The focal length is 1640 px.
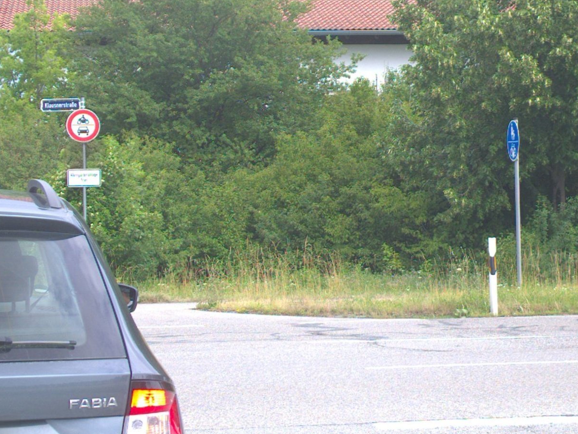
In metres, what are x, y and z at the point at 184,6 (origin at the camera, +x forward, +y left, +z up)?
(36.05, 2.29, 4.59)

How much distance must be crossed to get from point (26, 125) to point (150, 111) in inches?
105

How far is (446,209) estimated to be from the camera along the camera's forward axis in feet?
106

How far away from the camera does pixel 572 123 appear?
1156 inches

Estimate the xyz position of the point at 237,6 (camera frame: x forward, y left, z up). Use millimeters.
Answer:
(35796, 1132, 4558)

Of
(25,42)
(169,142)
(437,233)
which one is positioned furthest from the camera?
(25,42)

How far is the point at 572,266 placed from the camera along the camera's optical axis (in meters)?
29.4

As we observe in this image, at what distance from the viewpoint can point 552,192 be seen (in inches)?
1219

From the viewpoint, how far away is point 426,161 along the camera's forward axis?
30623 millimetres

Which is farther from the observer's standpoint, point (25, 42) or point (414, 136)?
point (25, 42)

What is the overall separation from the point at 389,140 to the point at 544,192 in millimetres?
3660

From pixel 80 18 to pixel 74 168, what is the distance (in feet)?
23.7

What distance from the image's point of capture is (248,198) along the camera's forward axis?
108 ft

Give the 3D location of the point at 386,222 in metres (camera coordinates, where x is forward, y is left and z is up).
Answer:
(31.75, -1.88, -0.11)

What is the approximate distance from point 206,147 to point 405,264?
6.53 m

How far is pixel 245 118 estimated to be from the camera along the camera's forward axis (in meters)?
36.5

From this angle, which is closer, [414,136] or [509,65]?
[509,65]

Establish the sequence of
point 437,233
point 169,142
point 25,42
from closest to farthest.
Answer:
point 437,233
point 169,142
point 25,42

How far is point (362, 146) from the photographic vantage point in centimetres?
3376

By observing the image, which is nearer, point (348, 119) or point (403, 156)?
point (403, 156)

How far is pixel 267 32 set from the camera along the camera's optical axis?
3579cm

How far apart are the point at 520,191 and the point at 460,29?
3.88 m

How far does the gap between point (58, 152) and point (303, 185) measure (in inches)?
212
